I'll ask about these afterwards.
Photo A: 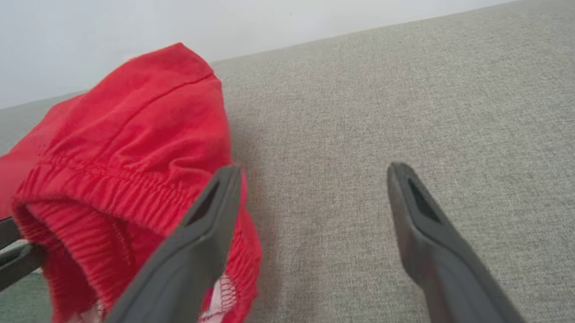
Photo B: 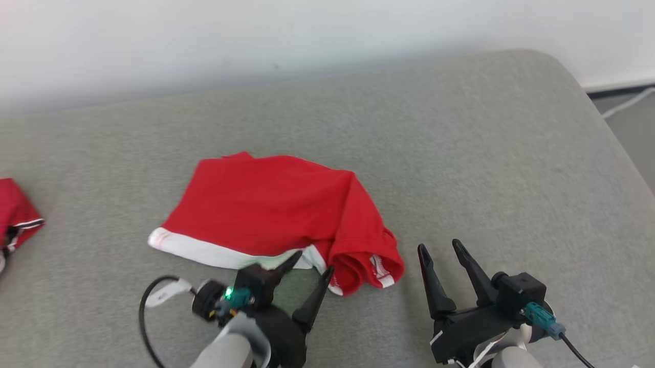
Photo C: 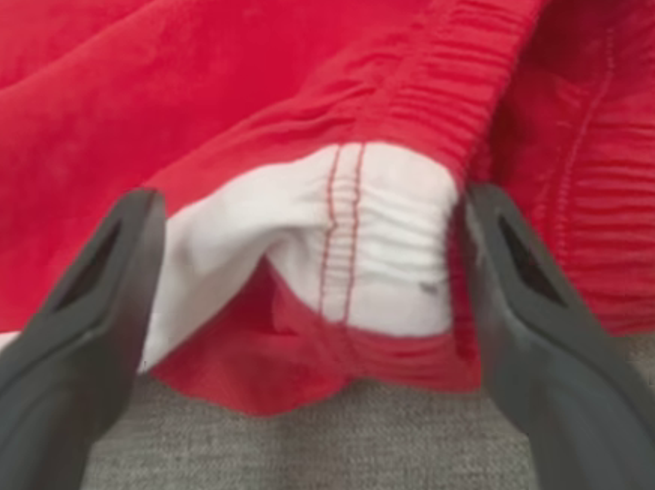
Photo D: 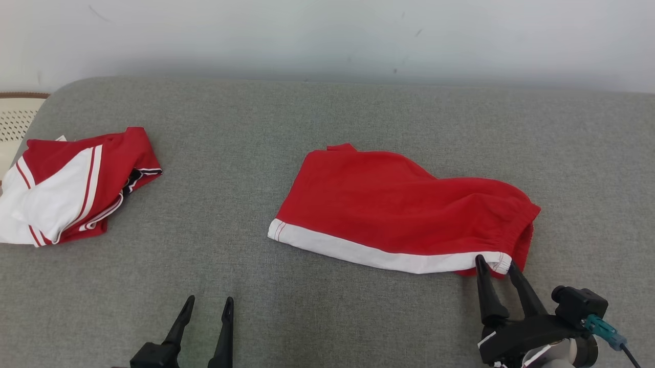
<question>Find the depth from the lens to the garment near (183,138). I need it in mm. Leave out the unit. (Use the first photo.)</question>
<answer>166</answer>
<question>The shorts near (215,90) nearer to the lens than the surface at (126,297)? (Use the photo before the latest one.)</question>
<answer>No.</answer>
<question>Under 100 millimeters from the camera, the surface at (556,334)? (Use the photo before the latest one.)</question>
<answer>Yes.</answer>
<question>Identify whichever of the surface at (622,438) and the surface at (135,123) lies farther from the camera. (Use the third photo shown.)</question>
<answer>surface at (135,123)</answer>
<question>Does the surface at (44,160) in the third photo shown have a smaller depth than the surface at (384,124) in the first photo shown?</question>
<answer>Yes.</answer>
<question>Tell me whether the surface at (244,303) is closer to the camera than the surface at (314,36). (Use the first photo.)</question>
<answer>Yes.</answer>
